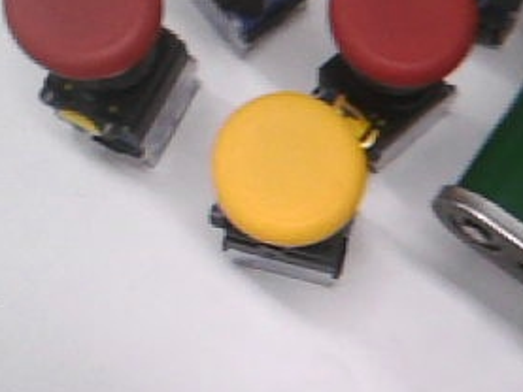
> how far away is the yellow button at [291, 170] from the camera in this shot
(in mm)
225mm
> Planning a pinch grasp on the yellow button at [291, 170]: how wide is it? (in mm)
37mm
